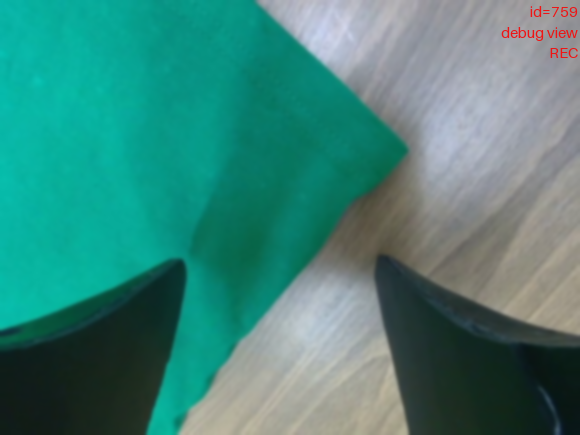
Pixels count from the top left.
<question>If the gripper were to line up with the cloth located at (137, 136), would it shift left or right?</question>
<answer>To line up with the cloth located at (137, 136), the gripper must shift left.</answer>
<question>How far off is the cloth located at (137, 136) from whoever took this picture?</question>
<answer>The cloth located at (137, 136) has a depth from the camera of 14.8 cm.</answer>
